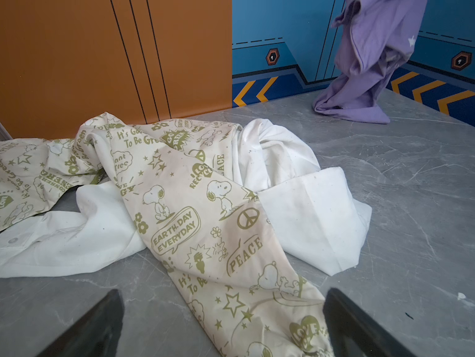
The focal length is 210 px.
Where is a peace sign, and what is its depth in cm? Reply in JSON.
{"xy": [249, 214], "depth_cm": 25.2}
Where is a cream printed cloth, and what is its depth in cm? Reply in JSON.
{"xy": [200, 219], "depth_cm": 27.9}
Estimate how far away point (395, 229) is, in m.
0.339
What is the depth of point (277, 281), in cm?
20.4
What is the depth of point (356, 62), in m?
0.482
